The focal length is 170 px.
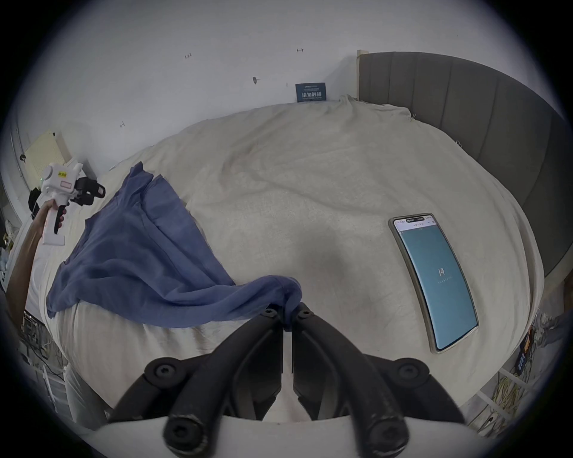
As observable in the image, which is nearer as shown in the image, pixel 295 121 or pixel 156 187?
pixel 156 187

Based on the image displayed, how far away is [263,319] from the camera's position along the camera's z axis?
8.5cm

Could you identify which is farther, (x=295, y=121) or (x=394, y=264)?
(x=295, y=121)

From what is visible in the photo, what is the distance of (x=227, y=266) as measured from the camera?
0.18 m

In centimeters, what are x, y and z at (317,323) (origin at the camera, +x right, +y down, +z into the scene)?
(1.6, 4.9, 7.9)

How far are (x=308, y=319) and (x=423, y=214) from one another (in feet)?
0.69

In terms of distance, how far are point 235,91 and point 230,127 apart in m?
0.46

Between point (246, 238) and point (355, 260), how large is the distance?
12.8 cm

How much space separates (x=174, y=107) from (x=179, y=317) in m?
1.16

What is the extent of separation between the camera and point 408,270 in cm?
15.0

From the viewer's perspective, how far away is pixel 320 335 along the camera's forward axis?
67mm

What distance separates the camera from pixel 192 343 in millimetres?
126

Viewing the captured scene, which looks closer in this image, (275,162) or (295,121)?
(275,162)

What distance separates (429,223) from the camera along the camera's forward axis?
6.75 inches

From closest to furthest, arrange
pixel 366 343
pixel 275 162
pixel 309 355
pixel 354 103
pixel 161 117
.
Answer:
pixel 309 355 < pixel 366 343 < pixel 275 162 < pixel 354 103 < pixel 161 117

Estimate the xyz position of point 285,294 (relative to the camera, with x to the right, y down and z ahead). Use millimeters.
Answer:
(-1, 45, 111)

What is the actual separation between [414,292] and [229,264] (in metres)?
0.20

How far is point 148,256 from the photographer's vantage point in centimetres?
17.3

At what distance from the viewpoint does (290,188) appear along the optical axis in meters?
0.25

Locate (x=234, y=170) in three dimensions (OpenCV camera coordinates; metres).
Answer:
(-0.097, -0.108, 0.293)

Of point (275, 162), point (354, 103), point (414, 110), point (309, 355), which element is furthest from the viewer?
point (354, 103)

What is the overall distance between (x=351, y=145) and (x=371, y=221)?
0.648 feet

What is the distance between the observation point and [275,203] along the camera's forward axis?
0.23 metres
